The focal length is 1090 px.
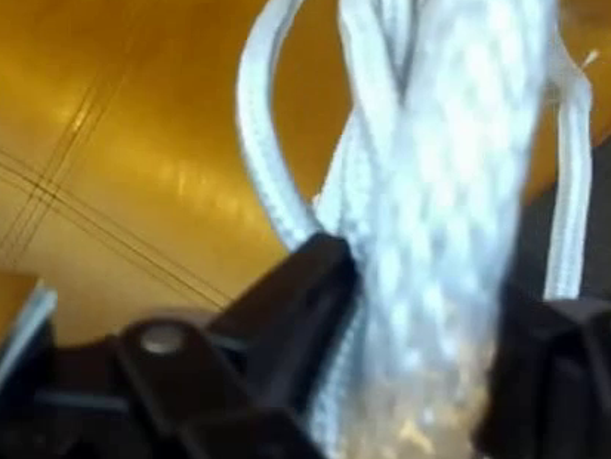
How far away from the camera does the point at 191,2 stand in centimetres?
52.0

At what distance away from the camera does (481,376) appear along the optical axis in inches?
5.94

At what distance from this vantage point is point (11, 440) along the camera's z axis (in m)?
0.117

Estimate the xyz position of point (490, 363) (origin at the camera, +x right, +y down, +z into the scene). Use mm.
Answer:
(24, 18, 151)

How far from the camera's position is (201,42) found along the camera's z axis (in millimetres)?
532

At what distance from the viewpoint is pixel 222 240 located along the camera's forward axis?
581mm

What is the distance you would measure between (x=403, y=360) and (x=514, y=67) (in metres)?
0.045

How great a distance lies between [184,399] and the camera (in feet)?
0.376

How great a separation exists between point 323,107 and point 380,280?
0.392 meters

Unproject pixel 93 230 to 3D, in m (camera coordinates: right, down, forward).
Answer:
(-0.114, 0.000, 0.575)

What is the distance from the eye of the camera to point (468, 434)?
151mm

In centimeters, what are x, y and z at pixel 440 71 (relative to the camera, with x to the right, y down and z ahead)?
(1.9, -2.3, 16.0)

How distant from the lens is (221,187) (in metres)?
0.574

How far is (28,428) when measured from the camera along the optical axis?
12.1 cm
